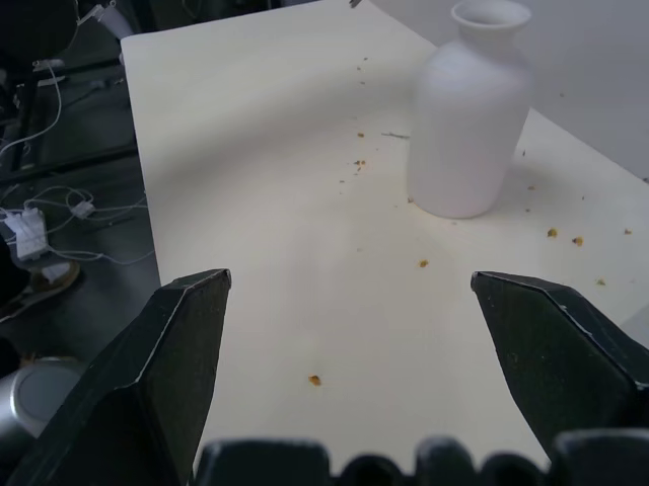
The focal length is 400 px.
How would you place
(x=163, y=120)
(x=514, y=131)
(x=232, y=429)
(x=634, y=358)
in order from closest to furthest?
(x=634, y=358), (x=232, y=429), (x=514, y=131), (x=163, y=120)

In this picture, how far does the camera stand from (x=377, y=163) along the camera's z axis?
36.9 cm

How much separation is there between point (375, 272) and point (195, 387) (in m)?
0.220

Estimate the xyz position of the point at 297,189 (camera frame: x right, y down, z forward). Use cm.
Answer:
(-2.0, -4.5, 34.9)

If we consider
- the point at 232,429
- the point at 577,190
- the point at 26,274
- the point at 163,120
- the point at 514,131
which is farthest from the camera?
the point at 26,274

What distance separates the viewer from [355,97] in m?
0.447

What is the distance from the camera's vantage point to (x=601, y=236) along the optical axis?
0.993ft

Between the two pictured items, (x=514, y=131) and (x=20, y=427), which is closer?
(x=514, y=131)

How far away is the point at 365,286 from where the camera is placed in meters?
0.278

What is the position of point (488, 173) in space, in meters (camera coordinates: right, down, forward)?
(0.118, -0.048, 0.281)

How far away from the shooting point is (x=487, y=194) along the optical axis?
29.7 cm

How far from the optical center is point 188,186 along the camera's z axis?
1.170ft

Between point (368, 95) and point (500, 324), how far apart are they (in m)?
0.401

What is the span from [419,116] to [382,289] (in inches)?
4.95

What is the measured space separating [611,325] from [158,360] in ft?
0.245

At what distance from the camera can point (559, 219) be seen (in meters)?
0.315

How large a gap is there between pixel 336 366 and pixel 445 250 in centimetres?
12.2

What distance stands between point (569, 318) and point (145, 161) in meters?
0.391

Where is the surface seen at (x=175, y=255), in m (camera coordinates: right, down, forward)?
(-0.109, 0.011, 0.303)

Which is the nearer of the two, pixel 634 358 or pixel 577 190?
pixel 634 358

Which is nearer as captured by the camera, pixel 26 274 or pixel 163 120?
pixel 163 120

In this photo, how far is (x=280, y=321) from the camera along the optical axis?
0.854 ft

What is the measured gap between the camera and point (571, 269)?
282 mm
